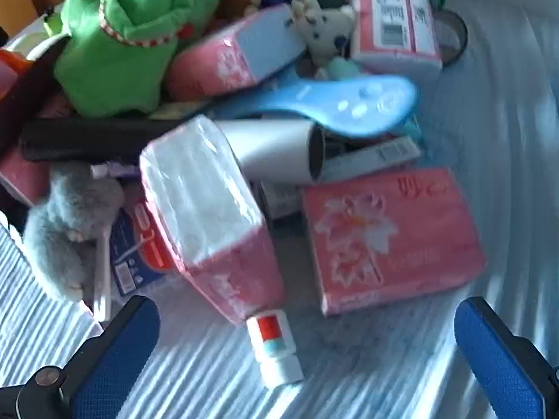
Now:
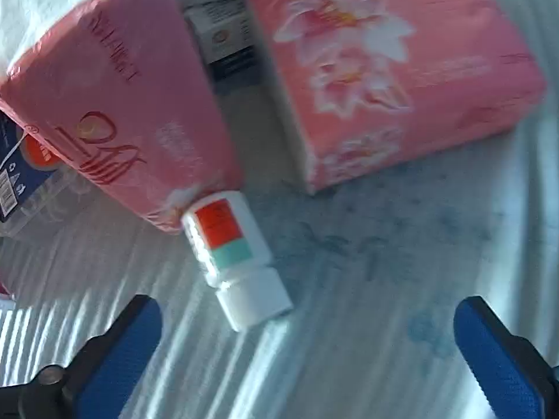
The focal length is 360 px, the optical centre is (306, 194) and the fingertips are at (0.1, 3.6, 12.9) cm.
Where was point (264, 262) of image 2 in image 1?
[291, 352]
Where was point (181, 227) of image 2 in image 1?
[245, 324]
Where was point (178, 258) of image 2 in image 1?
[238, 339]
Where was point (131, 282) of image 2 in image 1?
[205, 348]
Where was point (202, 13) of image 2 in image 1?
[271, 189]
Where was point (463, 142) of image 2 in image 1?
[425, 295]
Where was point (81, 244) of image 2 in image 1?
[172, 317]
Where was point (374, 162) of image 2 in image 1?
[363, 305]
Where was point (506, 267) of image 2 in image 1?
[439, 374]
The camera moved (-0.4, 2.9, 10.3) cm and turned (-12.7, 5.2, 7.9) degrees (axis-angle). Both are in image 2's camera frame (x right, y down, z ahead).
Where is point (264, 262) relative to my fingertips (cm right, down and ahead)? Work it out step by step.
Same point in image 1: (291, 352)
Lens distortion: too large to triangulate
Depth by eye ≈ 13.2 cm
Right of the camera = (x - centre x) * depth / focal length = (264 - 306) * 13.2 / 360 = -1.5 cm
Down from the camera = (y - centre y) * depth / focal length = (262 - 194) * 13.2 / 360 = 2.5 cm
Offset = (right, down, depth) - fingertips = (-1.5, 2.5, 13.2) - (0.1, 3.6, 12.9) = (-1.6, -1.1, 0.3) cm
If I closed now, would that point be between the fingertips? maybe
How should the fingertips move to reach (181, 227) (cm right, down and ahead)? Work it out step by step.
Same point in image 1: (245, 324)
Lens distortion: small
Corrected for the turn = (245, 324) rotated by (12.7, -5.2, -7.9) degrees = (228, 250)
Shift in x = 228 - 181 = 47 px
Pixels from centre = 228 - 306 = -78 px
Depth = (focal length * move right - pixels from centre * move ahead) / shift = (360 * (-0.4) - (-78) * 10.3) / 47 = (-144 - (-803.4)) / 47 = 659.4 / 47 = 14.0 cm
Right of the camera ≈ -5.1 cm
Down from the camera ≈ 1.4 cm
Offset = (right, down, depth) - fingertips = (-5.1, 1.4, 14.0) - (0.1, 3.6, 12.9) = (-5.2, -2.2, 1.1) cm
If I closed now, would that point be between the fingertips? no
